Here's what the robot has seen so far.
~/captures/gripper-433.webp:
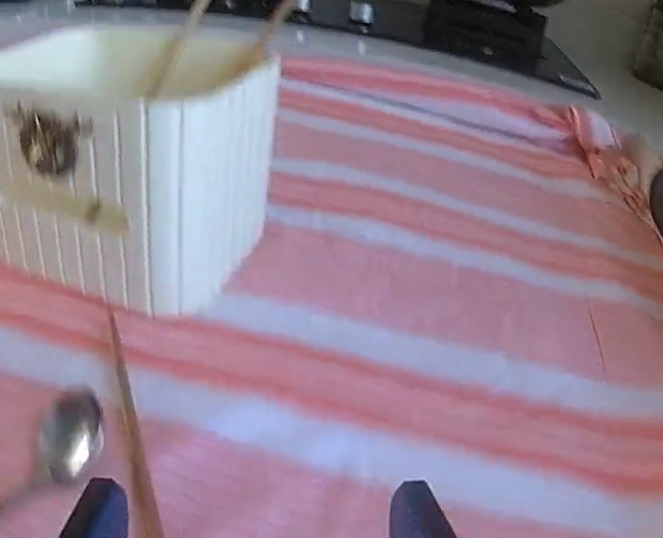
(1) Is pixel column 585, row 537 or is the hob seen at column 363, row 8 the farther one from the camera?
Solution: The hob seen at column 363, row 8
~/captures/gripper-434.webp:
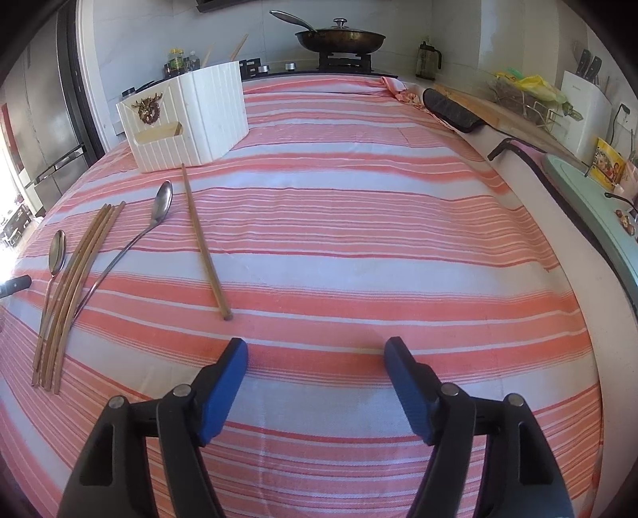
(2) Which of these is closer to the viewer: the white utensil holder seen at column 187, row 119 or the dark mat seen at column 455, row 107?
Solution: The white utensil holder
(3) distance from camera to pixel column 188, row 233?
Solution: 18 centimetres
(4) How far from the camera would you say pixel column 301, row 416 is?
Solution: 10 centimetres
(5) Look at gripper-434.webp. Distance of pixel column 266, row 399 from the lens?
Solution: 10 centimetres
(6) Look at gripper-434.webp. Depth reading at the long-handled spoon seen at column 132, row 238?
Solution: 18 centimetres
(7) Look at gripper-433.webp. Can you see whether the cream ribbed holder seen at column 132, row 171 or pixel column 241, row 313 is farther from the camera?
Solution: Pixel column 241, row 313
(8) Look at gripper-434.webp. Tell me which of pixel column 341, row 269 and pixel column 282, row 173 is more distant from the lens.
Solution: Pixel column 282, row 173
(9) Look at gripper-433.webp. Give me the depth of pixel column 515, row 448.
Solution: 27 centimetres
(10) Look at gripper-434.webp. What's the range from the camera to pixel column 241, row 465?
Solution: 8 centimetres
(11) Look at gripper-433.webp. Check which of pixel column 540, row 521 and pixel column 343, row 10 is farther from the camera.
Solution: Pixel column 343, row 10
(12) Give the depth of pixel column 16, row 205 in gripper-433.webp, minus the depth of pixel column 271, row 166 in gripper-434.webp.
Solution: 6 centimetres
